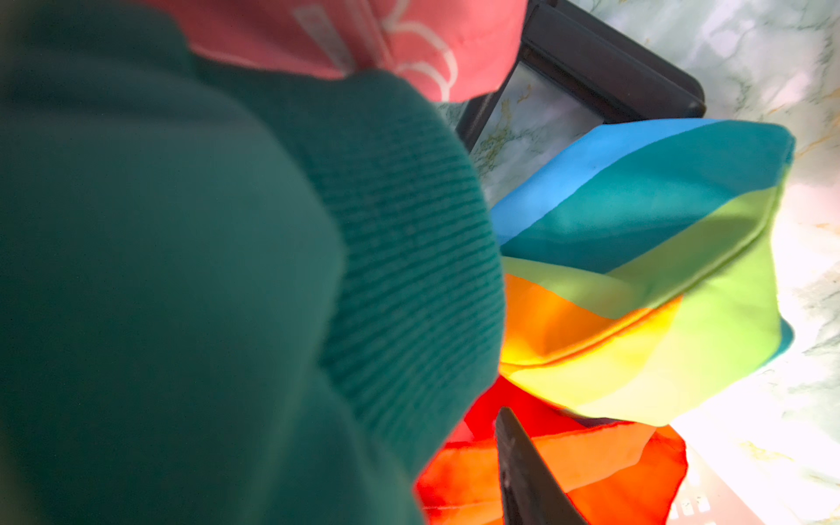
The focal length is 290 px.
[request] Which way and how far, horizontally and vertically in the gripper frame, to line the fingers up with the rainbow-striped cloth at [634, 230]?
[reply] 7.4 centimeters right, 4.6 centimeters up
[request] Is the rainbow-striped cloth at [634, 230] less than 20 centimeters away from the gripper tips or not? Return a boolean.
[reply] True
